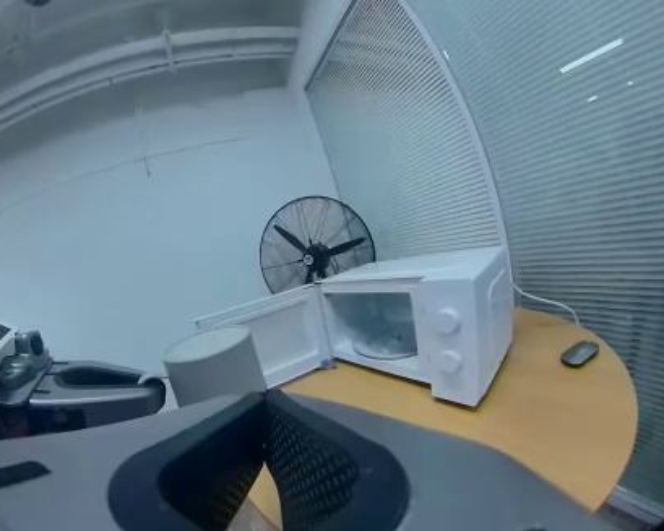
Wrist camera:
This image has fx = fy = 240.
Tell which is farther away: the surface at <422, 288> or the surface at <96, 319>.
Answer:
The surface at <96, 319>.
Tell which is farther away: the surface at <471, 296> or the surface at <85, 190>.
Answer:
The surface at <85, 190>.
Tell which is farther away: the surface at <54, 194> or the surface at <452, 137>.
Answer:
The surface at <54, 194>.
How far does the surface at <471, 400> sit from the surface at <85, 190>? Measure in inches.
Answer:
95.9 in.
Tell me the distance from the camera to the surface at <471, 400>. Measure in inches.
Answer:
16.4 in.
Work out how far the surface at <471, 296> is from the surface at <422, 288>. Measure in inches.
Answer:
3.5 in.
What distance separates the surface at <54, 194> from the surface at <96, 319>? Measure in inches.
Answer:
44.1 in.
